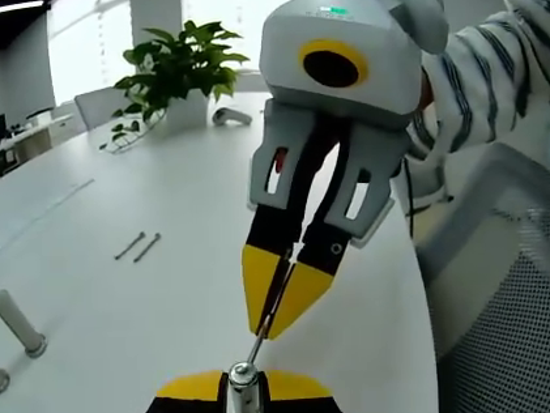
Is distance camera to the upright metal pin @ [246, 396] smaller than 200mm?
yes
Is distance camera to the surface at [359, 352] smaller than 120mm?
no
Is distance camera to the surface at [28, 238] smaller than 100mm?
no
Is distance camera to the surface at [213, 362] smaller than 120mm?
no
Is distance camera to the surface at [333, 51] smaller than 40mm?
no
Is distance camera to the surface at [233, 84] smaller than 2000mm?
yes
